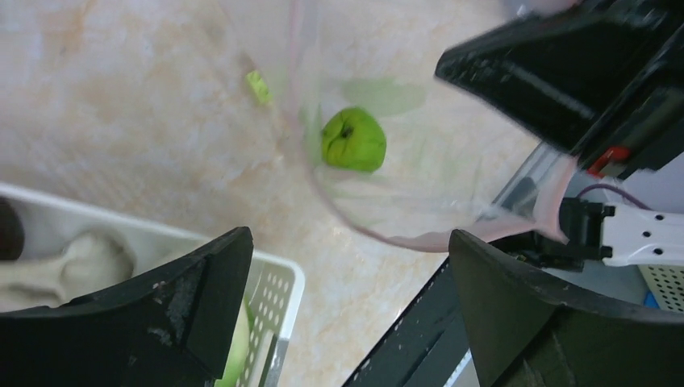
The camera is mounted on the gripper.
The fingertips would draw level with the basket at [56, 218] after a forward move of 9.0 centimetres.
